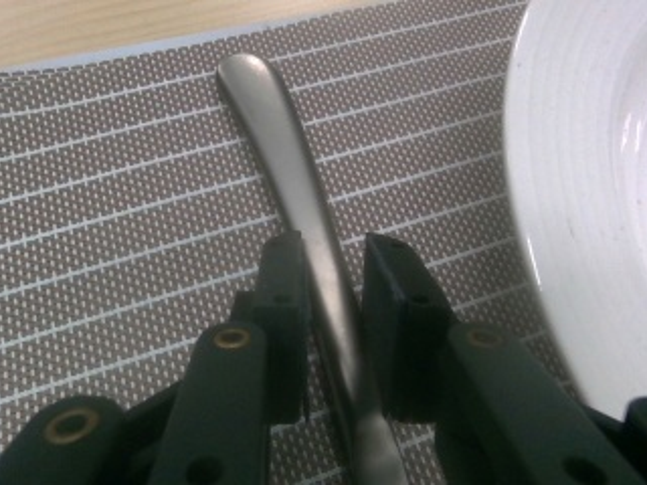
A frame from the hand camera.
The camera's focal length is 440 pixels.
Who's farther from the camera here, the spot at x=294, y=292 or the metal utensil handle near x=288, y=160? metal utensil handle near x=288, y=160
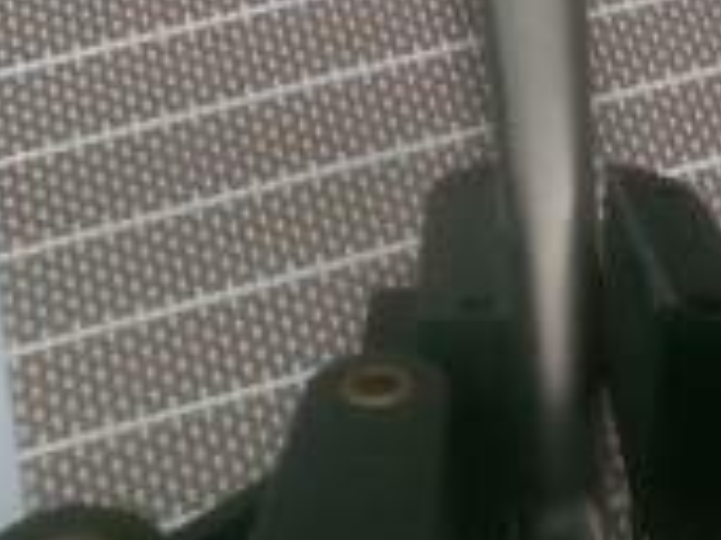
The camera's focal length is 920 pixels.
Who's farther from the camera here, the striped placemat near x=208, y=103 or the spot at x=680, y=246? striped placemat near x=208, y=103
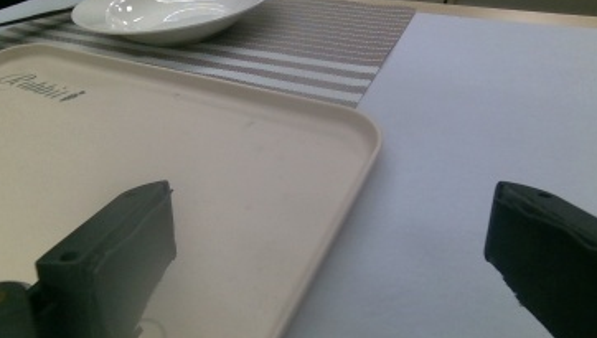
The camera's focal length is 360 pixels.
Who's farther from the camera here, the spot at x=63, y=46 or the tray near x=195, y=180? spot at x=63, y=46
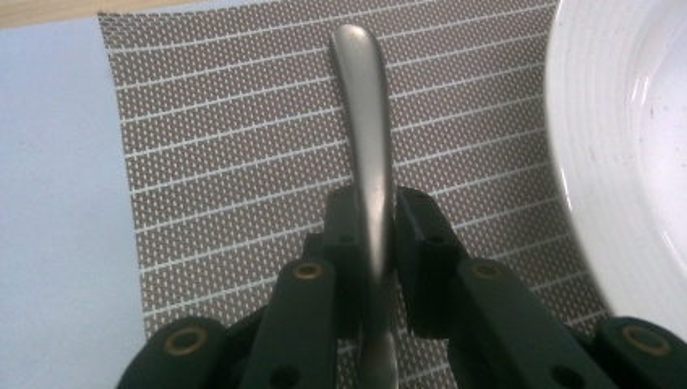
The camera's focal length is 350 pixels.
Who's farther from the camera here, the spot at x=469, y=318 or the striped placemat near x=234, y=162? striped placemat near x=234, y=162
